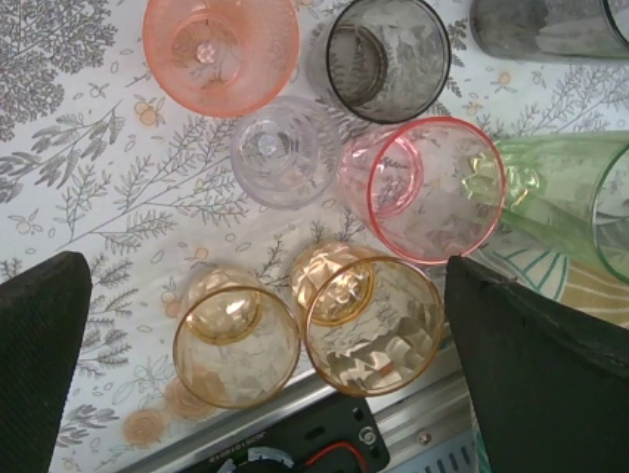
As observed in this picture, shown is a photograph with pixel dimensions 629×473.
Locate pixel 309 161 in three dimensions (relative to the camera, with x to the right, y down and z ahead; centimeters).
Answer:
(-0.4, -4.9, 37.8)

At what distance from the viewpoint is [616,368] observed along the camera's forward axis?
0.082 meters

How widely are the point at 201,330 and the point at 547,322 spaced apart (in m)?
0.316

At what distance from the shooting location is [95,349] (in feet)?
1.270

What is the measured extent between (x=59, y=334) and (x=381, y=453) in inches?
14.56

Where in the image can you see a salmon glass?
(220, 36)

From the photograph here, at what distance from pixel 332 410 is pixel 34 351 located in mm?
346

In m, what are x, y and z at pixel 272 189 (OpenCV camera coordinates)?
(-0.027, -0.030, 0.364)

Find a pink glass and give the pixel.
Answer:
(428, 189)

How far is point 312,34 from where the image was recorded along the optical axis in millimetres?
379

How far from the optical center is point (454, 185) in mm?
389

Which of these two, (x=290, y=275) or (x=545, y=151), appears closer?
(x=545, y=151)

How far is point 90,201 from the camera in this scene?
36.5 cm

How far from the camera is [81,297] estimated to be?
14.0 cm

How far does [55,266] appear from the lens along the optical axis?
0.127 m

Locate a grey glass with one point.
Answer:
(387, 55)

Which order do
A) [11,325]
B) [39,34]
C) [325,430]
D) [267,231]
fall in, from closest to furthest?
1. [11,325]
2. [39,34]
3. [267,231]
4. [325,430]

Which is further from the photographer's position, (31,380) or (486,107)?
(486,107)

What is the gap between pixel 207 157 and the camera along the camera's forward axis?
37.9cm

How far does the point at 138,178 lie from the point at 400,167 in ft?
0.602
